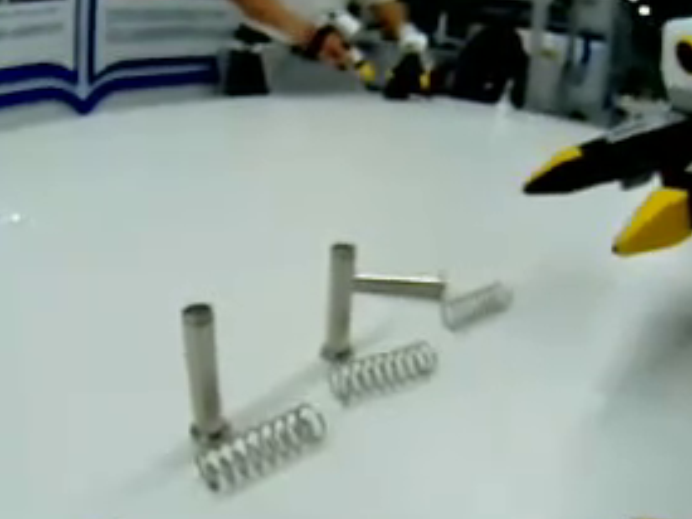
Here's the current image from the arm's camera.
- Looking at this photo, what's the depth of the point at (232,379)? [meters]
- 0.242 meters
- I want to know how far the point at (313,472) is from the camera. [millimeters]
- 192 millimeters
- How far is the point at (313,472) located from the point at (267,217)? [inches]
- 11.6 inches
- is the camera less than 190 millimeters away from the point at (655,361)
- No
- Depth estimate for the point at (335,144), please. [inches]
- 30.7 inches
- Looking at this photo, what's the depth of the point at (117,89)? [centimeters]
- 218.9 centimeters
